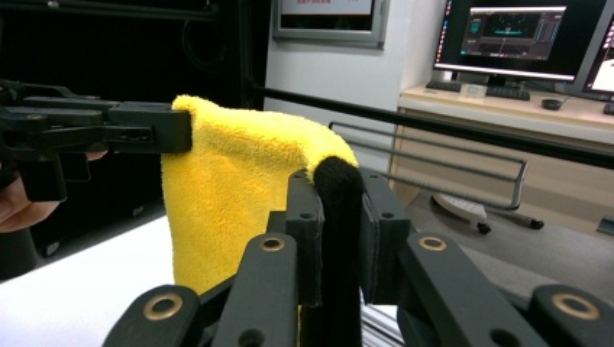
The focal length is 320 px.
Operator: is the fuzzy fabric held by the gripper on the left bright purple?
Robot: no, it's yellow
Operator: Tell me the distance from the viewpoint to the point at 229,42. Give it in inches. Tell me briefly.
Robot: The depth is 58.8 in.
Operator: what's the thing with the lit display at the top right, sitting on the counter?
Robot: a computer monitor
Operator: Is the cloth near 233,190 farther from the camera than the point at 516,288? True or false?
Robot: false
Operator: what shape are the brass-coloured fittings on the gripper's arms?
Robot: round, like rings
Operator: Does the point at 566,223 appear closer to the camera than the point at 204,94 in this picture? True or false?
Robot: true
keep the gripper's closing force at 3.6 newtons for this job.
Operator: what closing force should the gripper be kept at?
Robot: the gripper's closing force should be kept at 3.6 newtons.
